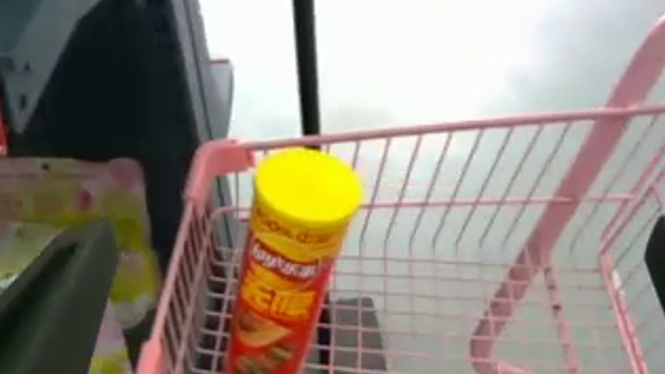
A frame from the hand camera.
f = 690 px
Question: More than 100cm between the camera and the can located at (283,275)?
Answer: nope

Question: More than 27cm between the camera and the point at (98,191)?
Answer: yep

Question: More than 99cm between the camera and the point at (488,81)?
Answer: yep

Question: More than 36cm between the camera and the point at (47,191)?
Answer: yep

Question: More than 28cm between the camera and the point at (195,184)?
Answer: yep

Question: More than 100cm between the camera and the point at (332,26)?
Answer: yep

